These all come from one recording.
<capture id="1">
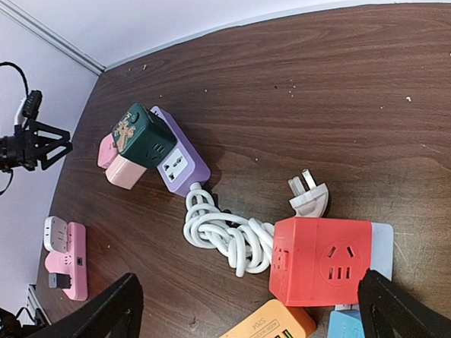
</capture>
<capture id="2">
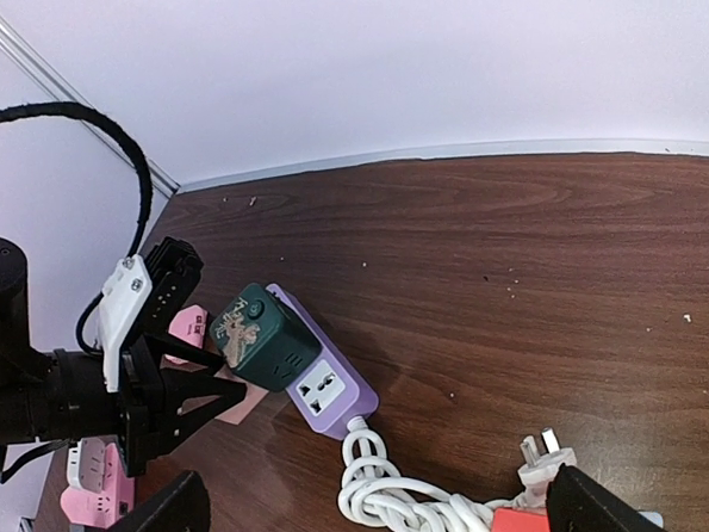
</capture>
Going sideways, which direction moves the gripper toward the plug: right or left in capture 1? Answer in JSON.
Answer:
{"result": "right"}
